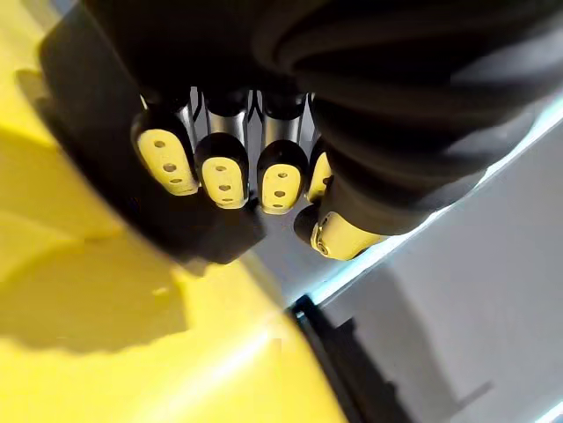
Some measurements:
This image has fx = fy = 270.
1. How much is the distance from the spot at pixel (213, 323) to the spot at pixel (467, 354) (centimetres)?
about 115.6 cm
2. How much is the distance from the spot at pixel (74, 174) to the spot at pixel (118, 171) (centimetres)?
about 2.7 cm
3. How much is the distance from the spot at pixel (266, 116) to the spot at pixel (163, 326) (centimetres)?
about 11.1 cm
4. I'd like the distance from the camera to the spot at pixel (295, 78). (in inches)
about 2.7 in
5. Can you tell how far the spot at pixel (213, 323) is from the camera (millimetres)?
about 175 mm
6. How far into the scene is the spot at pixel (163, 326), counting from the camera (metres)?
about 0.133 m
